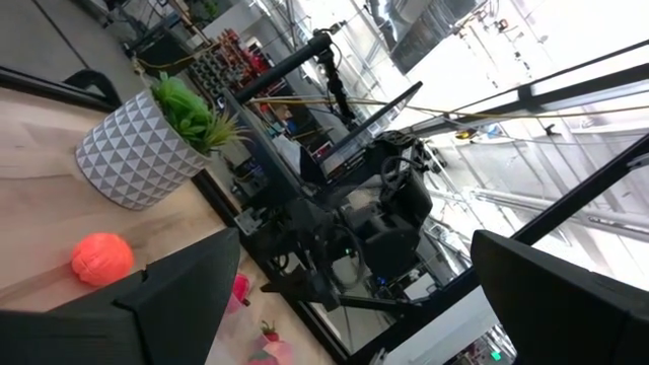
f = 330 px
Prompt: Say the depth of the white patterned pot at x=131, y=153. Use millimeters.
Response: 496 mm.

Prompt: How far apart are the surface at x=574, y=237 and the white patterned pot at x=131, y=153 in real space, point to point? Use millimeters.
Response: 5013 mm.

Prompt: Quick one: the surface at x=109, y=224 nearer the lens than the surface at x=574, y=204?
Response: Yep.

